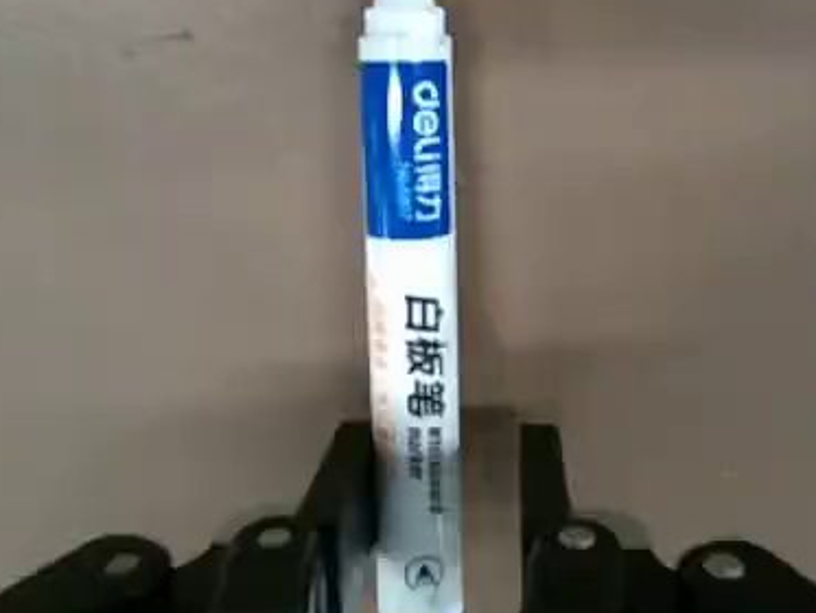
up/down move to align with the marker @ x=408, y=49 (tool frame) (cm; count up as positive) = +7.5
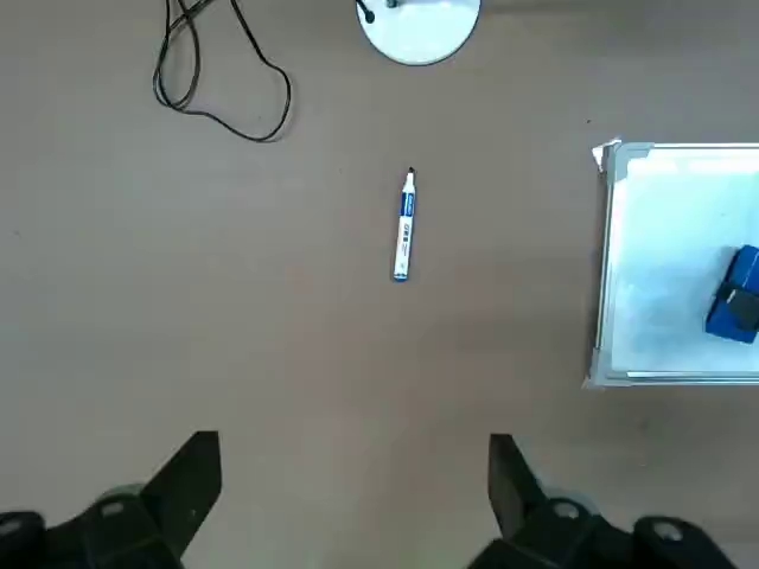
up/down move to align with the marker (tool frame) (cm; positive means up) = +11.7
